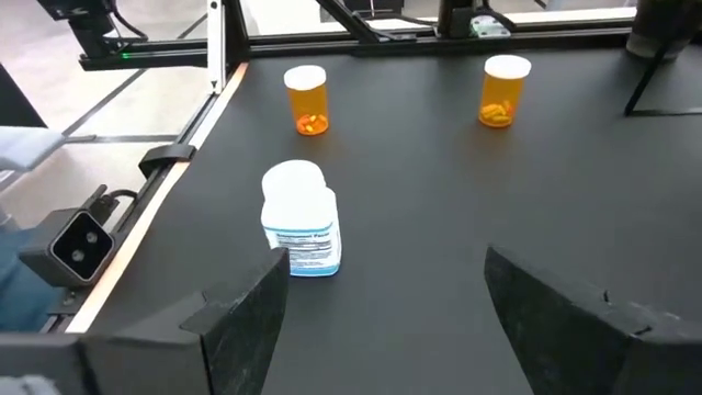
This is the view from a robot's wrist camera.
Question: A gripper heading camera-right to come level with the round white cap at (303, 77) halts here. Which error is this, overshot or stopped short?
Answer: Overshot.

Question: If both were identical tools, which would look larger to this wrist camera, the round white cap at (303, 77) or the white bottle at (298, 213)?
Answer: The white bottle.

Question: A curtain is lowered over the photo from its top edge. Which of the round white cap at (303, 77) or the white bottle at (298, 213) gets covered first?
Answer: The round white cap.

